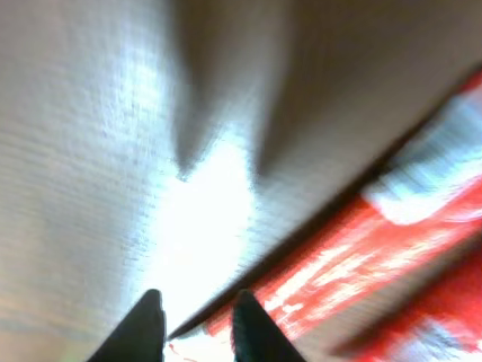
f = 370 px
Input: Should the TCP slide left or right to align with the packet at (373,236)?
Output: Right
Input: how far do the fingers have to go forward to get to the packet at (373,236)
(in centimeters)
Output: 2.1cm
